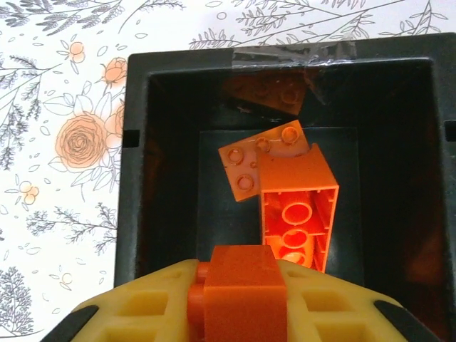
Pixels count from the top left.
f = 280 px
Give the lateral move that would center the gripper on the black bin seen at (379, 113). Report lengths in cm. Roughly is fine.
right by 7 cm

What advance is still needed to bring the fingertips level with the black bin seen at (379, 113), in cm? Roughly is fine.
6 cm

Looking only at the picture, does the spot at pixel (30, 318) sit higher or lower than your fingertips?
lower

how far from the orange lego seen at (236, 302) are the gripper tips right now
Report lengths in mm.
34 mm

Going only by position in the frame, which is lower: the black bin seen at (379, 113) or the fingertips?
the fingertips

